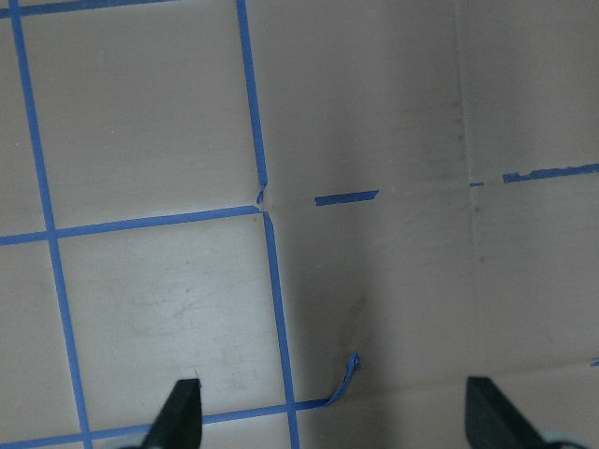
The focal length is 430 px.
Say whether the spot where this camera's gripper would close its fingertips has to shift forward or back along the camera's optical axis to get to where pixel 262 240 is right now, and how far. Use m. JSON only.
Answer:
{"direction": "forward", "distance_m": 0.341}

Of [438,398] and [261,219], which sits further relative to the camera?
[438,398]

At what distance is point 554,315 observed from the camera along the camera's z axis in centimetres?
53.1

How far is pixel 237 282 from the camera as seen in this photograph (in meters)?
0.504

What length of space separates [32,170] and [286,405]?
15.63 inches

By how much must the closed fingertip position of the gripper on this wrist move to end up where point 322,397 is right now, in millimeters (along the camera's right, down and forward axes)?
(11, 150, 362)

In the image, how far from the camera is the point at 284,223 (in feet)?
1.645

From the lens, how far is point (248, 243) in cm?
50.1

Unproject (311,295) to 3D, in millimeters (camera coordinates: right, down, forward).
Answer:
(9, 84, 510)

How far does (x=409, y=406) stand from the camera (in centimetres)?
53.0

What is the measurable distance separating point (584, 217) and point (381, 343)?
0.951 ft

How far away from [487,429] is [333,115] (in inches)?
16.16

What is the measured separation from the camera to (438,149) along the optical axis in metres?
0.505

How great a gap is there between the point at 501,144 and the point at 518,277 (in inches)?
6.35

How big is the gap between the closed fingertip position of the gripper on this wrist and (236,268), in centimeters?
35.3

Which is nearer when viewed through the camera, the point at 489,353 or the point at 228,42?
the point at 228,42

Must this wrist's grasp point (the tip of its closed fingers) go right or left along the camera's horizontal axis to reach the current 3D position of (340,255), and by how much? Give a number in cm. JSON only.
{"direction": "right", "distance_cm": 3.1}

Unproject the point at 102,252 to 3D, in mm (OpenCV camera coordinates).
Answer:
(-228, 32, 491)

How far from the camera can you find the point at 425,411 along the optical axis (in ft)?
1.744

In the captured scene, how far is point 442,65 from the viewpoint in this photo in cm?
49.6

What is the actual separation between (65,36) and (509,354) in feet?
2.077

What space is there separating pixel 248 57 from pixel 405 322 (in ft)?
1.172

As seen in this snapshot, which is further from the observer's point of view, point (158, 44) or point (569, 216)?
point (569, 216)

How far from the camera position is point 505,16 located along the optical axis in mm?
495

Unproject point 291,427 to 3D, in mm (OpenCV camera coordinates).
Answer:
(-14, 245, 523)
